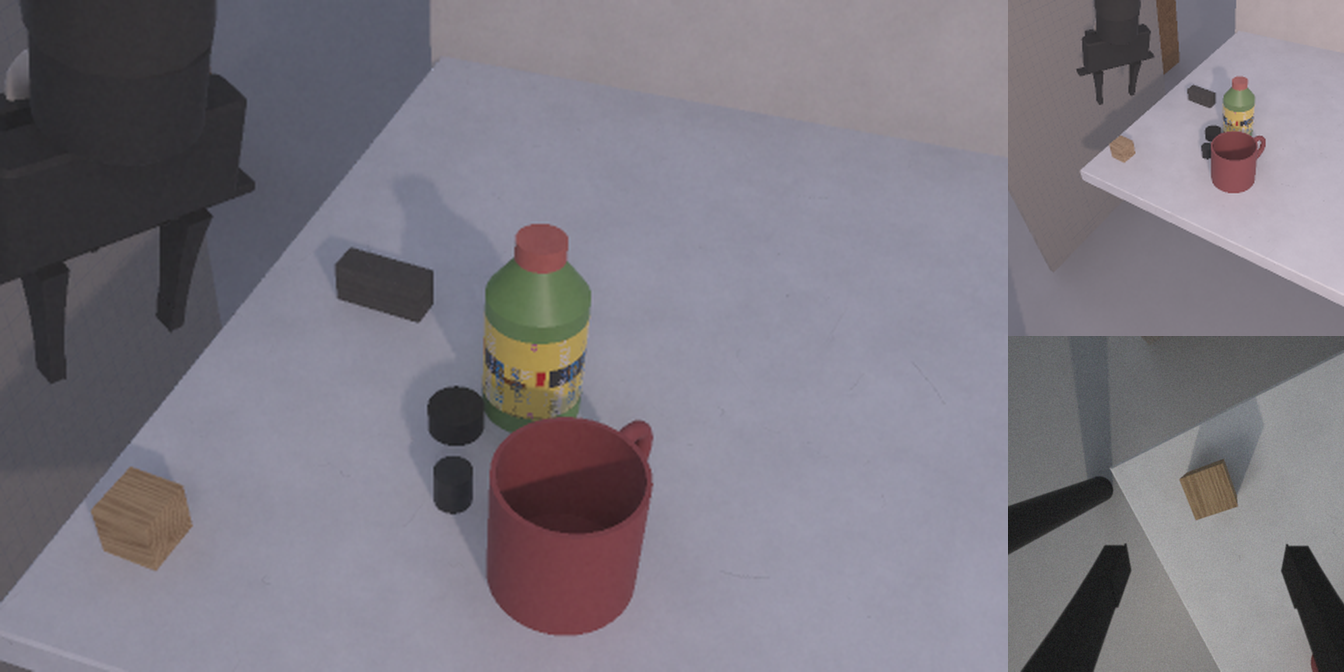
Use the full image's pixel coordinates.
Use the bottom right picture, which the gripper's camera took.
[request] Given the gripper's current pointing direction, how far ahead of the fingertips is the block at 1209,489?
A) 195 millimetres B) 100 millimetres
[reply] B
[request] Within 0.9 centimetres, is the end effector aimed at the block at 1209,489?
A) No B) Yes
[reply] A
